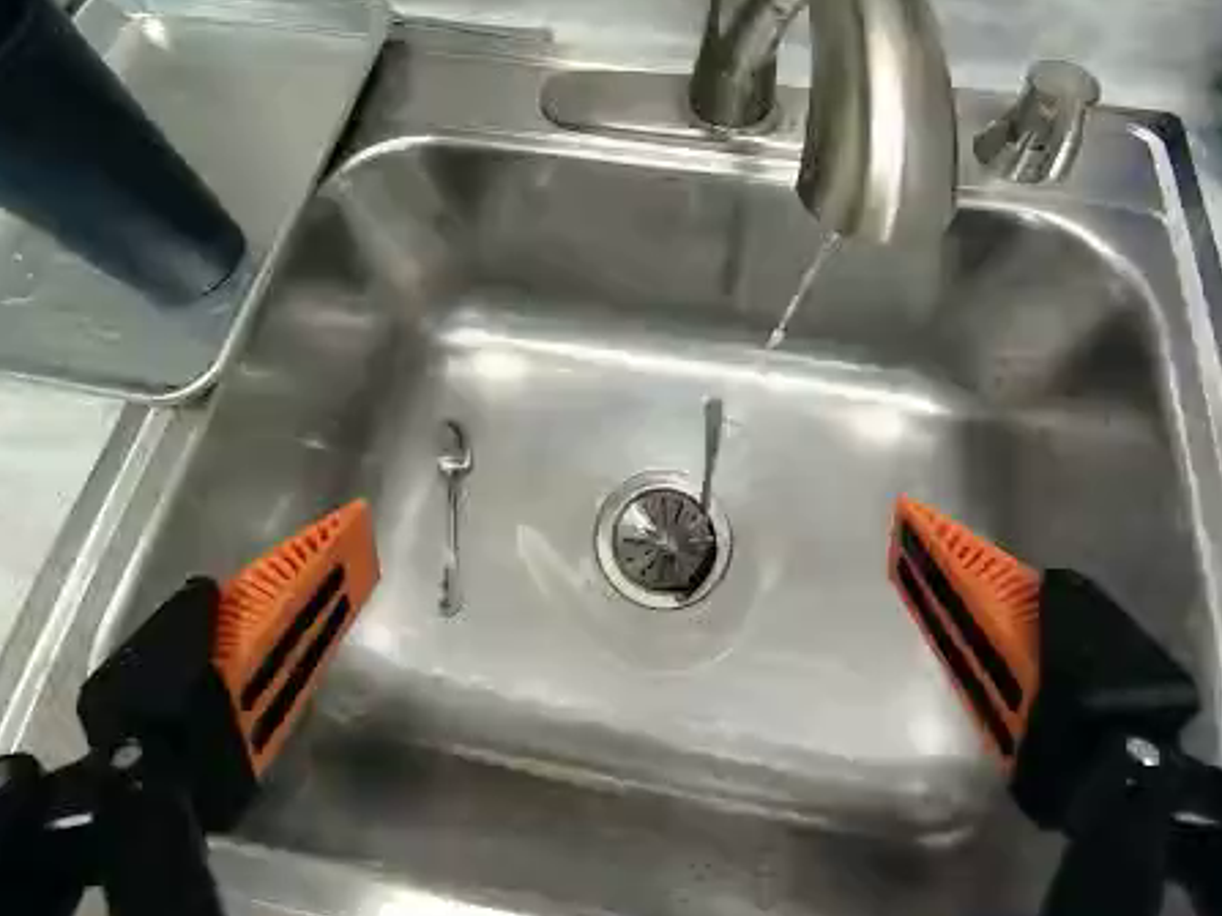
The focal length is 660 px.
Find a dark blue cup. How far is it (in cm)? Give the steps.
Pixel: (72, 135)
Edge pixels: (0, 207), (102, 61)
Apparent size = √((102 - 0)² + (207 - 61)²) = 178 px
Real size ≈ 8.1 cm
Depth = focal length × real size / apparent size = 660 × 8.1 / 178 = 30.0 cm
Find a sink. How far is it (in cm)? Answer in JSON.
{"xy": [821, 698], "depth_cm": 49.1}
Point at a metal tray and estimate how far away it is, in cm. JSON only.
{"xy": [1, 274], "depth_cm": 40.4}
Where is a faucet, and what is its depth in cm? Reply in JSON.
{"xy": [876, 94], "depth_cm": 20.1}
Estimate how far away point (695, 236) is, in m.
0.49
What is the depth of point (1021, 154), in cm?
41.9
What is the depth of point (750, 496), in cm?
56.0
